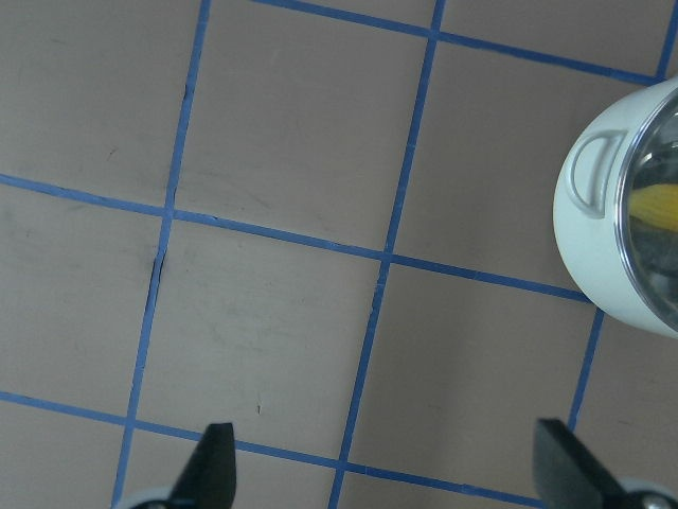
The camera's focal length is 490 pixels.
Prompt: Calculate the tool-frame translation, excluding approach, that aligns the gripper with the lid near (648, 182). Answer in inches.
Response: right by 10.8, up by 3.7

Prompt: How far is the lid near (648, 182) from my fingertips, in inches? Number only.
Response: 16.7

